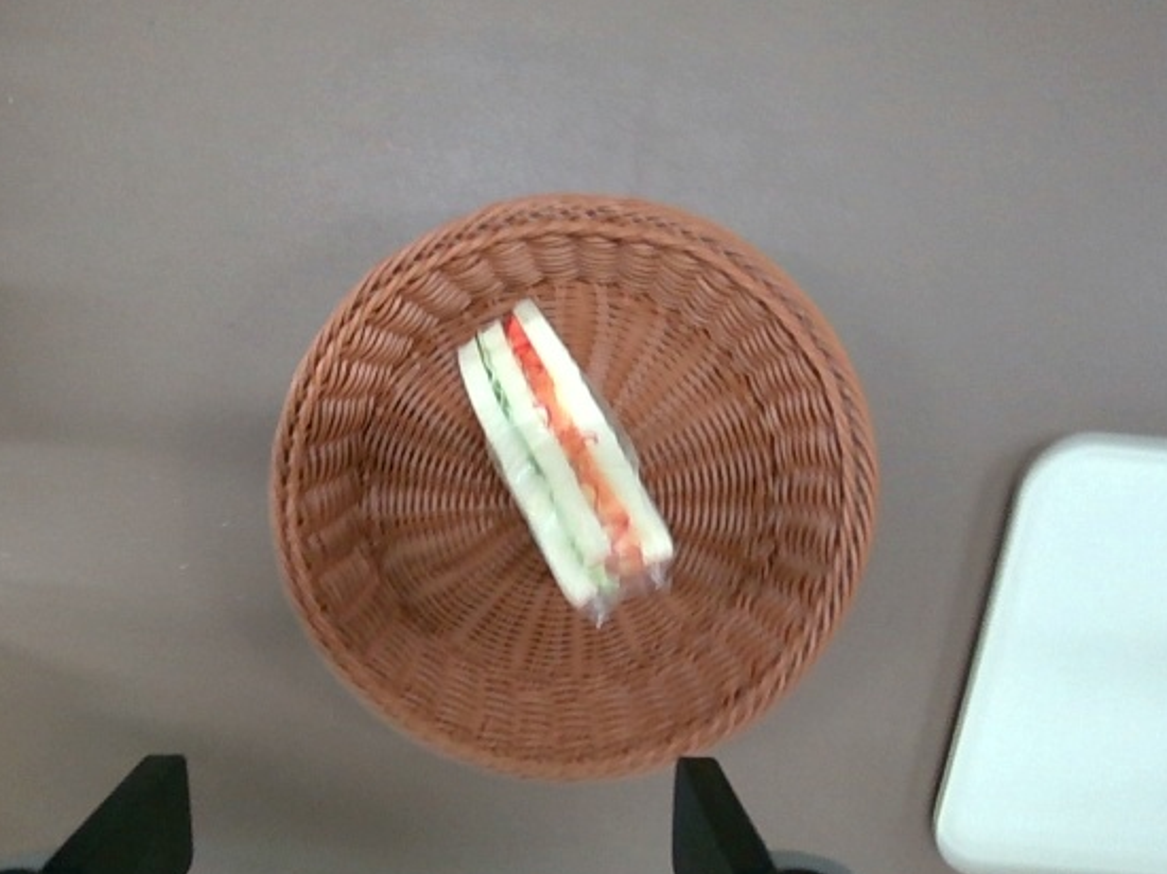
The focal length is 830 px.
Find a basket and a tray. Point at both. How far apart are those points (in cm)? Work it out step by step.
Basket: pixel (391, 624), depth ≈ 45.5 cm
Tray: pixel (1068, 665), depth ≈ 47.2 cm
Gap in the image plane ≈ 38.9 cm
Depth gap = 47.2 − 45.5 = 1.7 cm
Straight-line distance = √(gap in the image plane² + depth gap²) = √(38.9² + 1.7²) = 38.9 cm
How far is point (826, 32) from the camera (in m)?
0.40
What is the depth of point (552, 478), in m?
0.35
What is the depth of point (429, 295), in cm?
39.5
